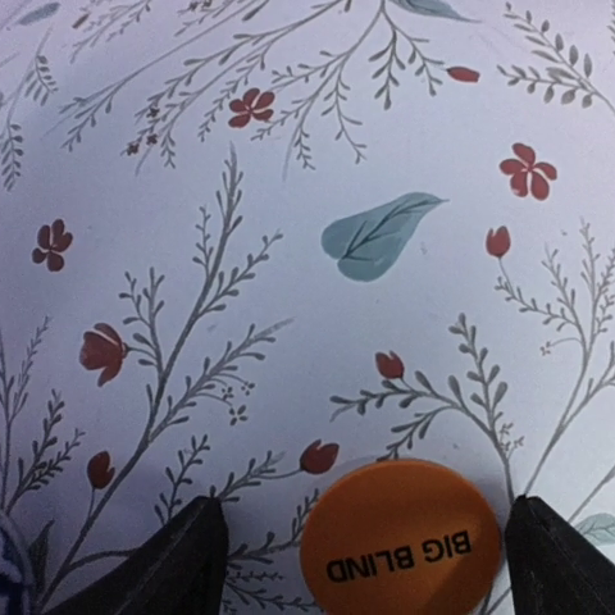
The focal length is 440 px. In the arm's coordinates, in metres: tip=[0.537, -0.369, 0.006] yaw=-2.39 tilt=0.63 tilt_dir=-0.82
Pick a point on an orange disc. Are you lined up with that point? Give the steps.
Orange disc: pixel (402, 537)
Where the gripper would land, going straight down: (368, 522)
Error right in the picture ≈ 0.008 m
Error up in the picture ≈ -0.003 m
Picture right, in the arm's axes = (cos(yaw), sin(yaw)) = (cos(-2.39), sin(-2.39)) = (-0.731, -0.683)
Picture up, in the arm's axes = (-sin(yaw), cos(yaw)) = (0.683, -0.731)
Move = error right × picture right + error up × picture up = 0.008 × (-0.731, -0.683) + (-0.003) × (0.683, -0.731) = (-0.008, -0.003) m
Target = tip + move = (0.537, -0.369) + (-0.008, -0.003) = (0.529, -0.372) m
Distance to move = √((-0.008)² + (-0.003)²) = 0.009 m
Lined up (within 0.02 m)? 0.009 < 0.02, so yes
